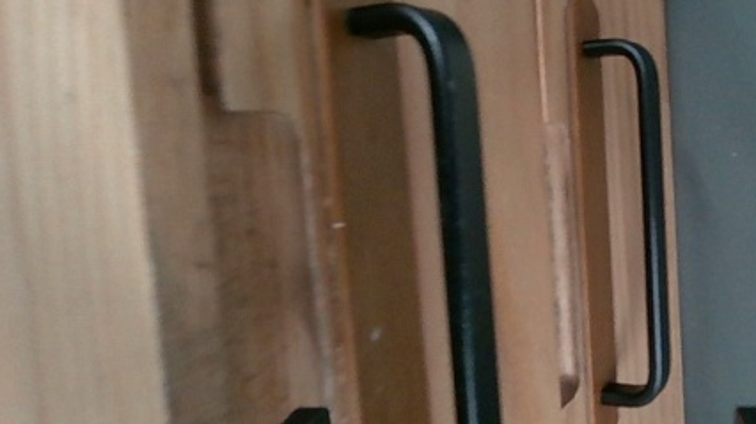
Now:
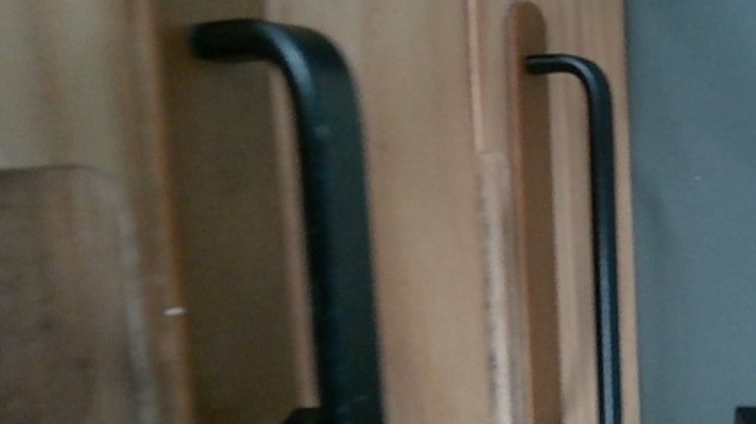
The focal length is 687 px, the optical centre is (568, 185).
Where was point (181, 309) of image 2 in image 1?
[343, 224]
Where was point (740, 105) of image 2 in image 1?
out of view
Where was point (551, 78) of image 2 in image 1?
[603, 62]
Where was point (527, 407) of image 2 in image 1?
[587, 348]
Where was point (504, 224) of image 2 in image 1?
[566, 186]
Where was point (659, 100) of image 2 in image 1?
[696, 84]
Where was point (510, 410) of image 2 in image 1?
[571, 351]
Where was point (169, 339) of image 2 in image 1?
[333, 247]
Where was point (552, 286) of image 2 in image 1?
[606, 245]
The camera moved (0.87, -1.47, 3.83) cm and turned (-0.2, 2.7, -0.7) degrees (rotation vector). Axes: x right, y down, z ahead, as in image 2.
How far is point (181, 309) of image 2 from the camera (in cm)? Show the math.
Match in image 1: (343, 224)
Lens distortion: small
Without the rotation = (343, 224) rotated by (0.2, -2.7, 0.7) degrees = (306, 219)
Shift in x = 306 − 181 = 125 px
Pixels from centre = 306 − 568 = -262 px
Depth = (focal length × move right − pixels from centre × move ahead) / shift = (687 × 0.87 − (-262) × 3.83) / 125 = (597.69 − (-1003.46)) / 125 = 1601.15 / 125 = 12.8 cm
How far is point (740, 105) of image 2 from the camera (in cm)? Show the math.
Match in image 1: out of view, so can't triangulate
Estimated depth ≈ 36.7 cm
